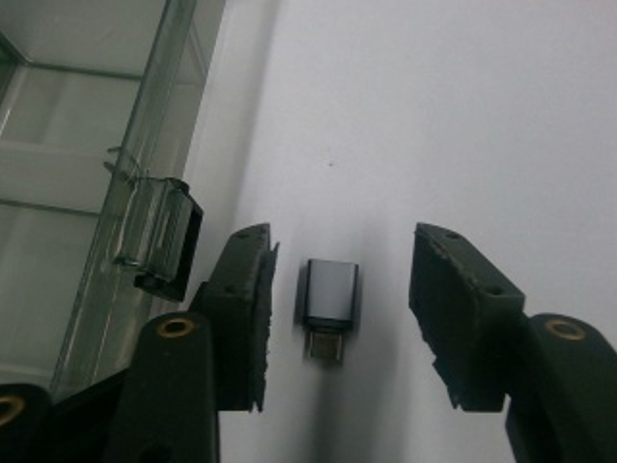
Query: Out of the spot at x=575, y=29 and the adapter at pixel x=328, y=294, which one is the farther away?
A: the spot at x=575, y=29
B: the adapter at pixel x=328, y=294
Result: A
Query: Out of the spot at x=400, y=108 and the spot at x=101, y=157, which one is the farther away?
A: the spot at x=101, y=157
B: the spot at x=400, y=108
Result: B
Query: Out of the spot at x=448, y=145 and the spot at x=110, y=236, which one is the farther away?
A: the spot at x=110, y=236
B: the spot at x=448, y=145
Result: B
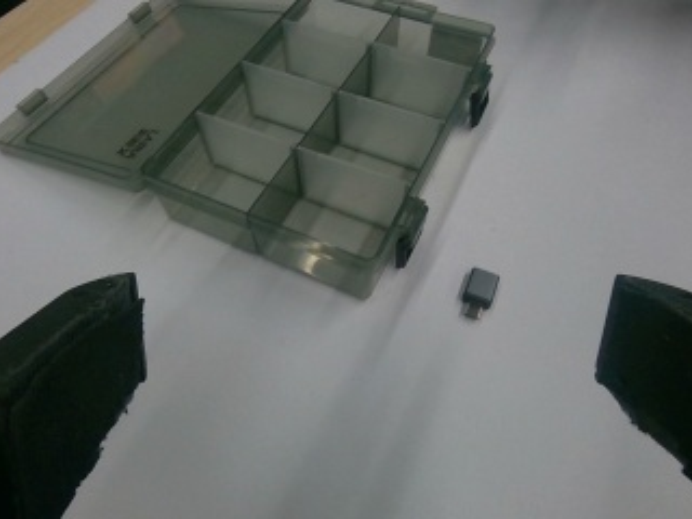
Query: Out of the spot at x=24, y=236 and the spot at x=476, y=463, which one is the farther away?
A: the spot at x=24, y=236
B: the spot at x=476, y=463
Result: A
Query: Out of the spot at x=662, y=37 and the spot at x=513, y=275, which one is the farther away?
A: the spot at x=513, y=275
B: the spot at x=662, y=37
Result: B
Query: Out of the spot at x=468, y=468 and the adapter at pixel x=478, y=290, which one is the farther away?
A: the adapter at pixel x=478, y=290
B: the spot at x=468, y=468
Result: A
